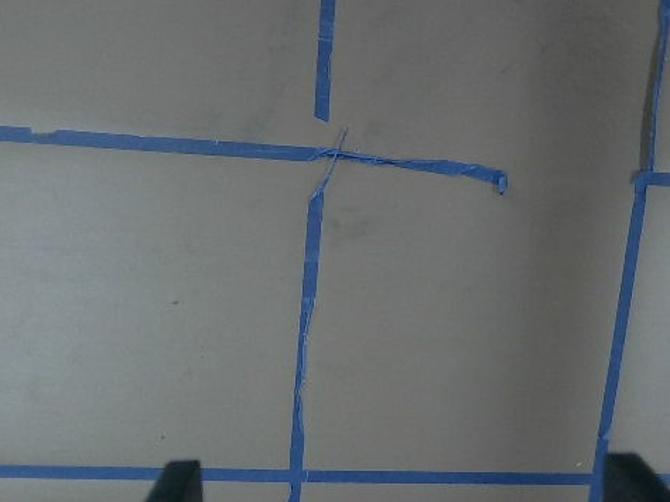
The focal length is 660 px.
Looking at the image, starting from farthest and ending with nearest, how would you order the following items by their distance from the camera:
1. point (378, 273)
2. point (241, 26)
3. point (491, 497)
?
point (491, 497) > point (378, 273) > point (241, 26)

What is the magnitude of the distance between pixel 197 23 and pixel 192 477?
1.156 ft

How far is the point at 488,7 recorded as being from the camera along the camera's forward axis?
0.44m

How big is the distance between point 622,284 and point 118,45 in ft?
1.29

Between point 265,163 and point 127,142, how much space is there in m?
0.09

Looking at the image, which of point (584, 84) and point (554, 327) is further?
point (554, 327)

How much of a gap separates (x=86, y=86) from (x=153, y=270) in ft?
0.42

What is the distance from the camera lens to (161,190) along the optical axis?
1.459 feet

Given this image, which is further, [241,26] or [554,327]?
[554,327]

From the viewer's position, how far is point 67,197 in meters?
0.44

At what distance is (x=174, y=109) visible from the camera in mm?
436

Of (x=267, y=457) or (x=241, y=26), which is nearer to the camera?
(x=241, y=26)

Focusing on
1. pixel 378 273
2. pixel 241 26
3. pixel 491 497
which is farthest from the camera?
pixel 491 497

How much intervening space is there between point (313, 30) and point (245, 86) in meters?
0.06

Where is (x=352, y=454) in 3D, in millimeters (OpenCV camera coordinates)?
(13, 152, 493)

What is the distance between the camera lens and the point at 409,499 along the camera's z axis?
50.4 centimetres

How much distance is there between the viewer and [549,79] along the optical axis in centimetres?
45.2

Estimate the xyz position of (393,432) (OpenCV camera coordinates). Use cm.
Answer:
(4.4, 13.5, 49.2)

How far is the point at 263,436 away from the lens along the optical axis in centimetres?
48.4

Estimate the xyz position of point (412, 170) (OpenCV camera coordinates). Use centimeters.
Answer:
(5.4, -5.6, 45.6)

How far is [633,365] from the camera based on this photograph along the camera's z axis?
1.637ft

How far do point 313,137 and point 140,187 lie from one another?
0.12m

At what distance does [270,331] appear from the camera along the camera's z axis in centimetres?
47.0
